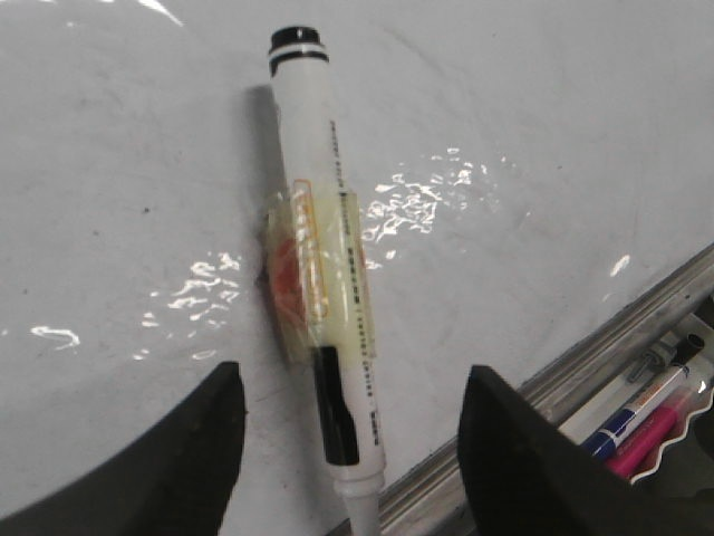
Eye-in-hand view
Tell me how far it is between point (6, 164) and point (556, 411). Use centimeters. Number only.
19.0
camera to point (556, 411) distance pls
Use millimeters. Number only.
206
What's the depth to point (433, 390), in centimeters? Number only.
18.1
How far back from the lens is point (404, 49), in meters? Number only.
0.189
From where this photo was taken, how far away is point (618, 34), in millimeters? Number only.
264
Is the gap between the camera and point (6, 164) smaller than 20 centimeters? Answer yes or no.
yes
